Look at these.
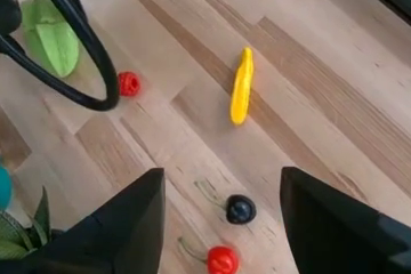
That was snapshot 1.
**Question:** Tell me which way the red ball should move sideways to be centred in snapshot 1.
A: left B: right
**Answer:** B: right

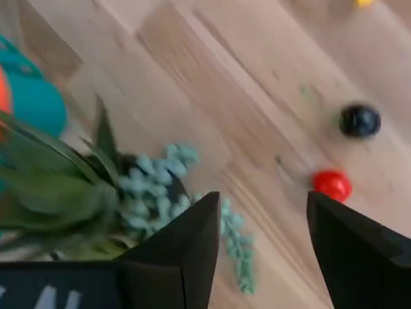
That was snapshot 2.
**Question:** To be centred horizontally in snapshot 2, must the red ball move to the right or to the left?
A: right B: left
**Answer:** B: left

